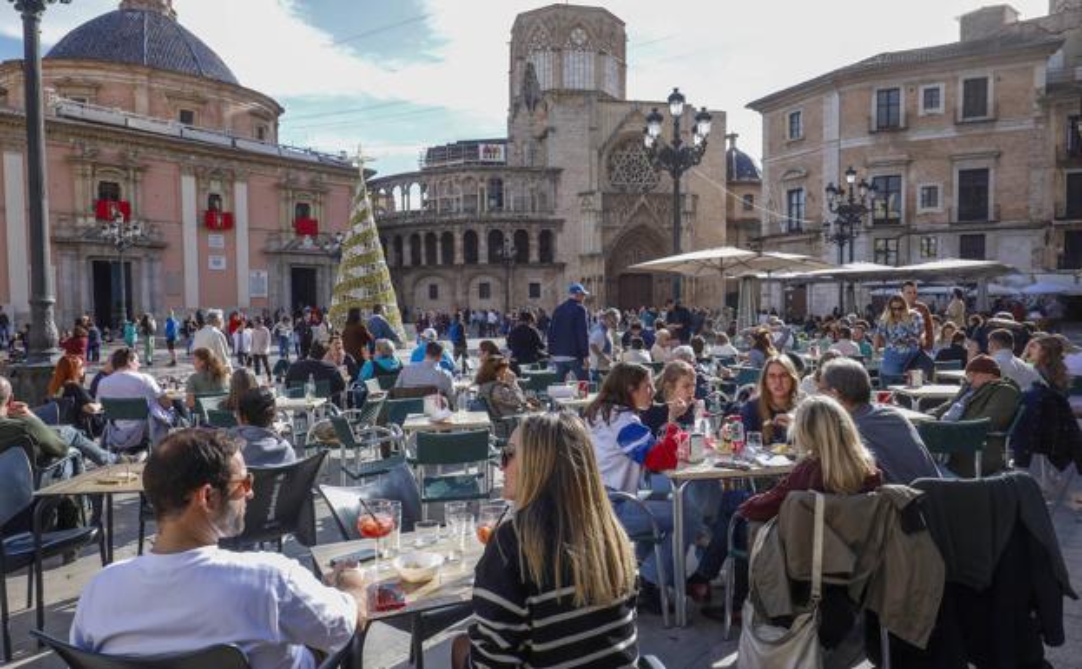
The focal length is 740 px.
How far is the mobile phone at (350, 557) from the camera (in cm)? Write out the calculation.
Edge pixels: (329, 565), (376, 552)
True span parallel to the image plane ≈ 19.7 cm
Span in the image = sqrt((376 - 329)^2 + (565 - 552)^2) = 49 px
Distance = focal length * true span / span in the image = 740 * 19.7 / 49 = 297.5 cm
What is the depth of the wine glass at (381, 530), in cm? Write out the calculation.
Edge pixels: (378, 499), (378, 569)
True span parallel to the image plane ≈ 28.5 cm
Span in the image = 569 - 499 = 70 px
Distance = focal length * true span / span in the image = 740 * 28.5 / 70 = 301.3 cm
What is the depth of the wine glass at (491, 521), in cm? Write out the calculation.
Edge pixels: (505, 501), (478, 541)
True span parallel to the image plane ≈ 20.0 cm
Span in the image = sqrt((505 - 478)^2 + (541 - 501)^2) = 48 px
Distance = focal length * true span / span in the image = 740 * 20.0 / 48 = 308.3 cm
